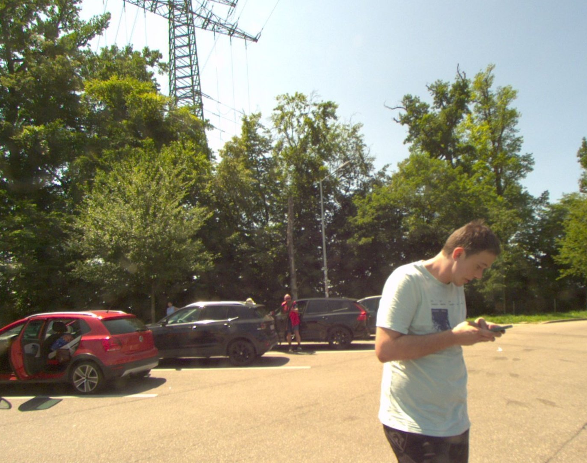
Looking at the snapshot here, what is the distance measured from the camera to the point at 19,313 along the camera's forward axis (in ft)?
67.6

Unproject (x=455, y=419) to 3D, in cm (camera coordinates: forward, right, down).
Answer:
(143, 66, 75)

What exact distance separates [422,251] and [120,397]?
2472 cm

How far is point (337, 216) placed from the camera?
1190 inches

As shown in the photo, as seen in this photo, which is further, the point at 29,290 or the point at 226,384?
the point at 29,290

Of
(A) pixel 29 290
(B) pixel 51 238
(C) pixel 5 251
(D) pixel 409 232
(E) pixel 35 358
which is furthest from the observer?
(D) pixel 409 232

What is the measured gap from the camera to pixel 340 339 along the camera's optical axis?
11508 mm

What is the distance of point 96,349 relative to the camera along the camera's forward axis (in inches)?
269

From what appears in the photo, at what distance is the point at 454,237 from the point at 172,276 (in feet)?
61.0

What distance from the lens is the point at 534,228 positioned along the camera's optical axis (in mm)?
34018

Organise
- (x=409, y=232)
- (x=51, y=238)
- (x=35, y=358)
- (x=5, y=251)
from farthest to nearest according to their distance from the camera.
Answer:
(x=409, y=232) → (x=5, y=251) → (x=51, y=238) → (x=35, y=358)

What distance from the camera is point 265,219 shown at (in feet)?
102

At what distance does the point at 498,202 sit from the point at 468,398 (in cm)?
3291

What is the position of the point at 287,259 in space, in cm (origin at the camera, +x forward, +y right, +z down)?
(2766, -29, 201)

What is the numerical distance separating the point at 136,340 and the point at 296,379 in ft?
10.8

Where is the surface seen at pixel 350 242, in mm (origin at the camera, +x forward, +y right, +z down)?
(26085, 3887, 770)

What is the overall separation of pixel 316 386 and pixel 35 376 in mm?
4974

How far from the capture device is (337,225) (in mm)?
29449

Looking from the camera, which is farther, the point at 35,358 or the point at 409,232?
the point at 409,232

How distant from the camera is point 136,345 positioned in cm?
747

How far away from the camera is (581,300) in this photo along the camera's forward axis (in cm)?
3492

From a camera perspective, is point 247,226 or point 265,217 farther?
point 265,217

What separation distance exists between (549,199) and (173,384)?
41.4 m
